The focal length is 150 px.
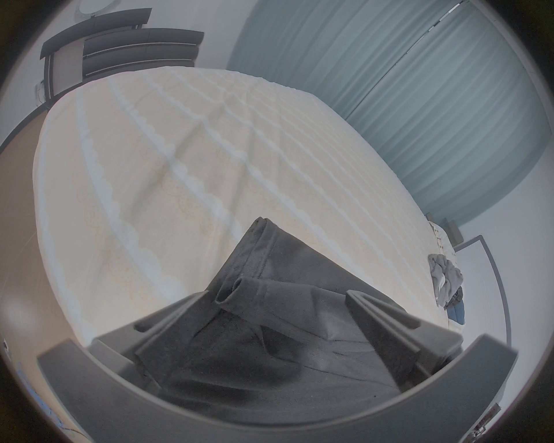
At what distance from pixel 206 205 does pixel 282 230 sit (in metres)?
0.080

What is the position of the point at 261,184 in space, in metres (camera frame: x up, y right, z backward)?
(0.046, -0.018, -0.182)

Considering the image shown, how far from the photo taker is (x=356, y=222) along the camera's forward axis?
251mm

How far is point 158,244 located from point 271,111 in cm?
37.9

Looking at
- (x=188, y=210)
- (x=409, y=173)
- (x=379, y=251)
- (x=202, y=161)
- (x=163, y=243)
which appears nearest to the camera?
(x=163, y=243)

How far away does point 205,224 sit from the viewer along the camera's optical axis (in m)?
0.124

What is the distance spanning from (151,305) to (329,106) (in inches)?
68.53

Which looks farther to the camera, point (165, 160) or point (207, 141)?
point (207, 141)

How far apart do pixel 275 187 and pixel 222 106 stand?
0.204 m

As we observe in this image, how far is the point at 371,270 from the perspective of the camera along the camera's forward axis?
0.209 meters

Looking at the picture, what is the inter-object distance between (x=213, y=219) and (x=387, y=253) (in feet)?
1.062

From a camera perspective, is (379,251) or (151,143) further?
(379,251)

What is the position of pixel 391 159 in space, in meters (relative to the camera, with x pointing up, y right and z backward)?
(0.607, 1.110, -1.155)

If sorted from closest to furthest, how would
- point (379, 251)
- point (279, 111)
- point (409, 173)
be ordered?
1. point (379, 251)
2. point (279, 111)
3. point (409, 173)

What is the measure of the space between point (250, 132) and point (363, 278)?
0.945ft

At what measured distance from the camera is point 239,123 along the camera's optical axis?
22.5 cm

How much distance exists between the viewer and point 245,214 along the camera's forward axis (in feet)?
0.496

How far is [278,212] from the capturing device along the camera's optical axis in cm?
17.4

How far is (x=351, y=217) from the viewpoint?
0.823 ft

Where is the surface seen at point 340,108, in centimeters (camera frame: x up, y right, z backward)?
(108.4, 61.1, -115.4)

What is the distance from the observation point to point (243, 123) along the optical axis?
0.753ft

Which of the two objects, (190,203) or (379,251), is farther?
(379,251)

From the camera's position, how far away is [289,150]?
10.04 inches
